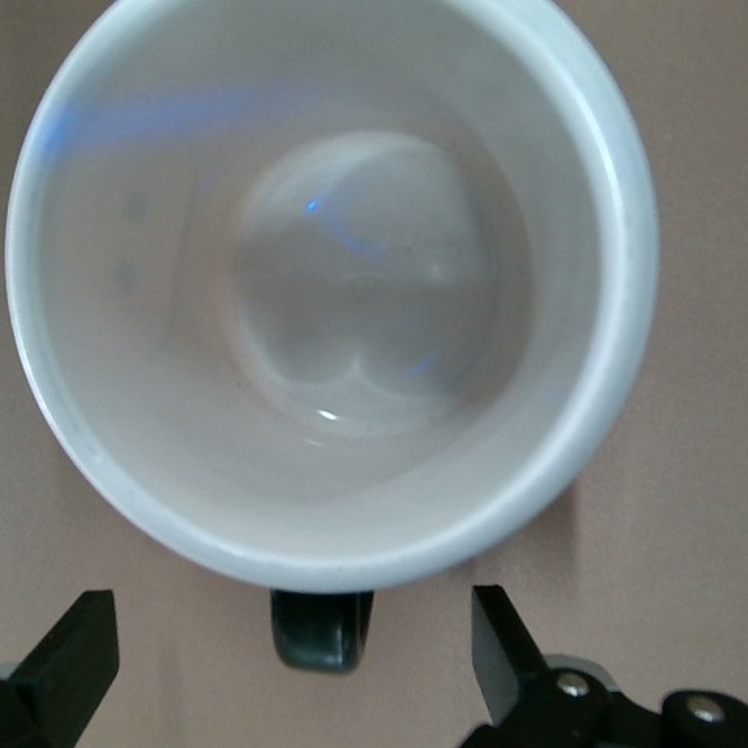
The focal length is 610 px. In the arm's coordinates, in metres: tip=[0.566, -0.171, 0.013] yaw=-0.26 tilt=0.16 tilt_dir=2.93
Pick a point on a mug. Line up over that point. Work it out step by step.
Mug: pixel (334, 245)
Spot straight below the gripper: (307, 571)
Error right in the picture: about 0.009 m
Error up in the picture: about 0.094 m
Picture right, in the arm's axes = (cos(yaw), sin(yaw)) = (cos(-0.26), sin(-0.26)) = (0.966, -0.257)
Picture up, in the arm's axes = (-sin(yaw), cos(yaw)) = (0.257, 0.966)
Move = error right * picture right + error up * picture up = 0.009 * (0.966, -0.257) + 0.094 * (0.257, 0.966) = (0.033, 0.088) m
New position = tip + move = (0.566, -0.171) + (0.033, 0.088) = (0.599, -0.083) m
Length of the move = sqrt(0.033^2 + 0.088^2) = 0.094 m
Lined up already (within 0.02 m)? 0.094 >= 0.02, so no
